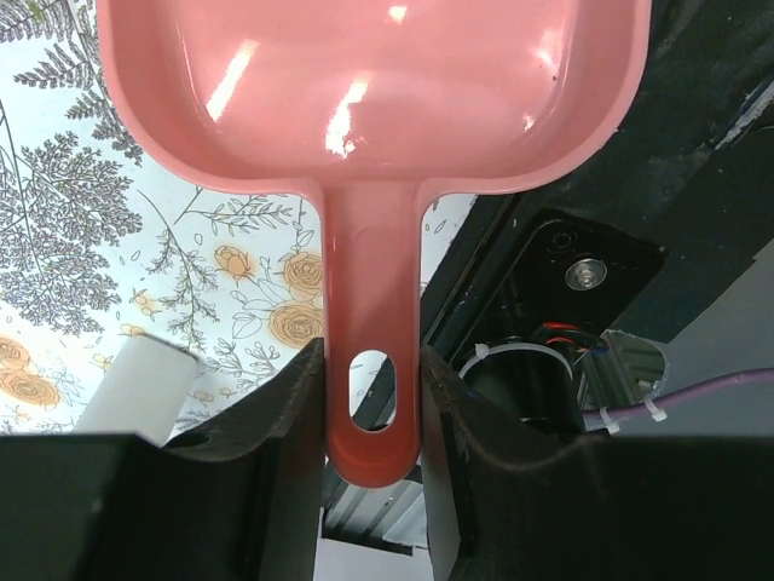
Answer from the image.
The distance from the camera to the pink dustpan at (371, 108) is 14.8 cm.
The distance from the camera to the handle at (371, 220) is 12.3 cm.
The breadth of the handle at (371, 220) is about 2.5 cm.
